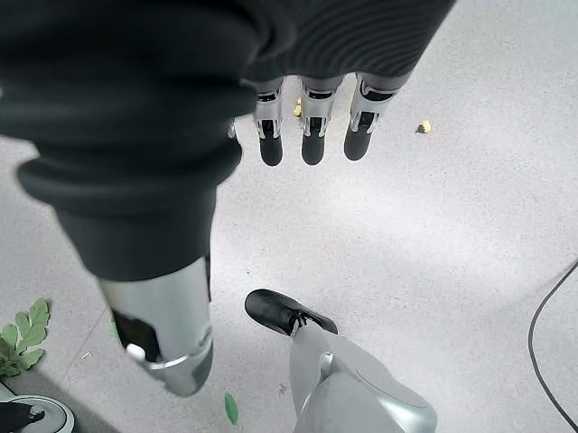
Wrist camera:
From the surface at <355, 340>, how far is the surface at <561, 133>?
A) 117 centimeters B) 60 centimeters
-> B) 60 centimeters
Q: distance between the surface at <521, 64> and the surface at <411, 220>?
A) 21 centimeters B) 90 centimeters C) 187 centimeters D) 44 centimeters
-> D) 44 centimeters
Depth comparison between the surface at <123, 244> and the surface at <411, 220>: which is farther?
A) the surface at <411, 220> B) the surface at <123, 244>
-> A) the surface at <411, 220>
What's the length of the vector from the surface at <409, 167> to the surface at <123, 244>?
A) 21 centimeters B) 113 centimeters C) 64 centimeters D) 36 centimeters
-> C) 64 centimeters
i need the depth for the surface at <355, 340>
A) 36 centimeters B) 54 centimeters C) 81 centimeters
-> B) 54 centimeters
